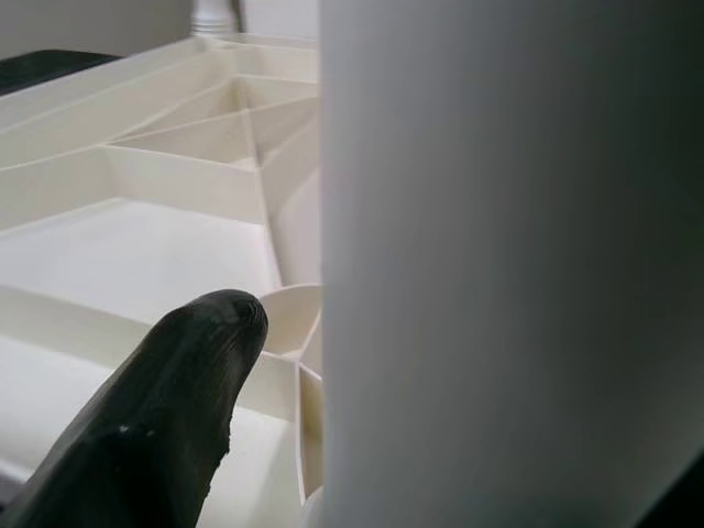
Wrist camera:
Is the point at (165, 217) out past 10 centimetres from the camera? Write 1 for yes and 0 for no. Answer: 1
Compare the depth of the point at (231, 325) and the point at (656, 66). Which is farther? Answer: point at (231, 325)
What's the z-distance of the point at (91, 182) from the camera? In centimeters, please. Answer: 26.2
